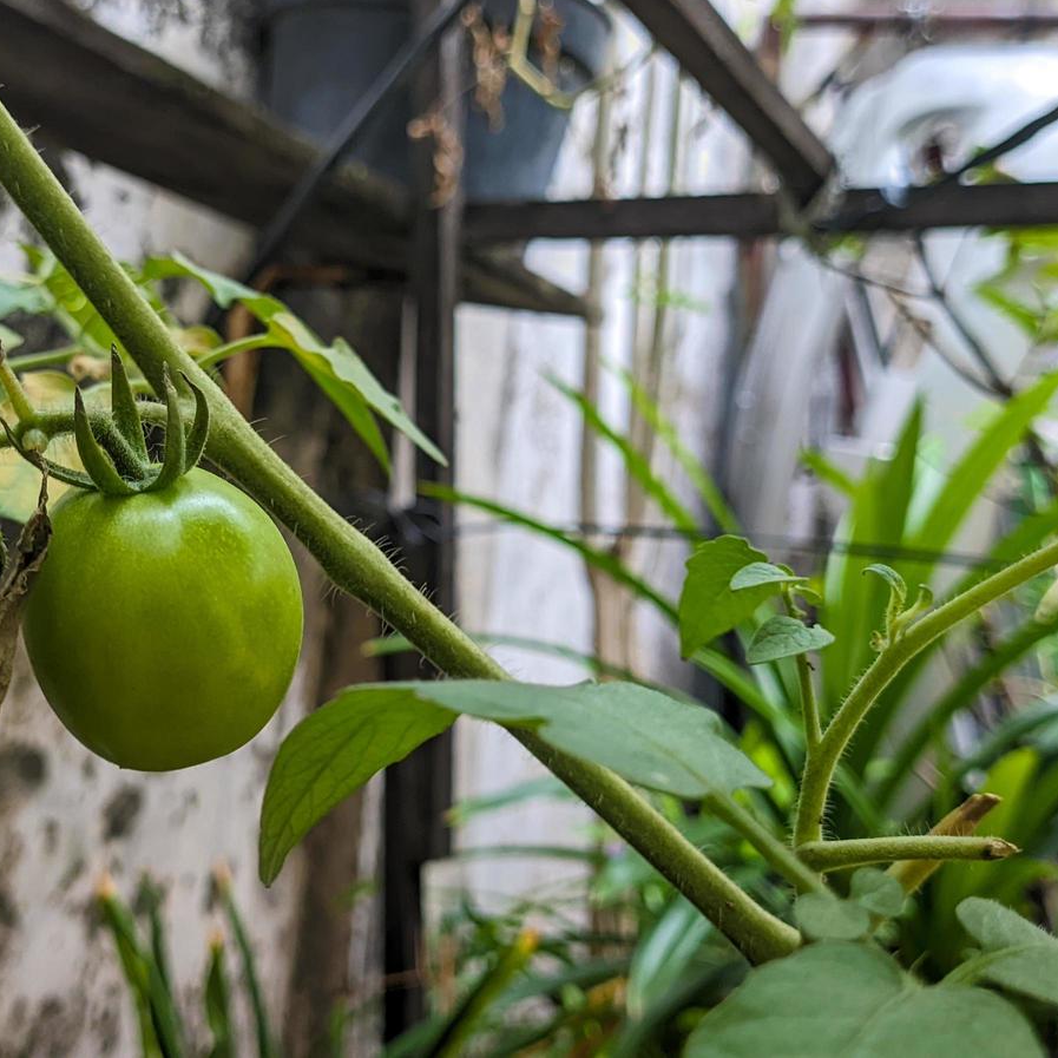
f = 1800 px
Q1. The unripe tomato fruit — how wide is it in reality? (in cm)
A1. about 5.1 centimeters

Q2. Which object, the dark metal pole at pixel (373, 103) or the hairy plant stem at pixel (902, 851), has more distance to the camera?
A2. the dark metal pole

Q3. Would you say the tomato leaf at pixel (547, 709) or the unripe tomato fruit is farther from the camera?
A3. the unripe tomato fruit

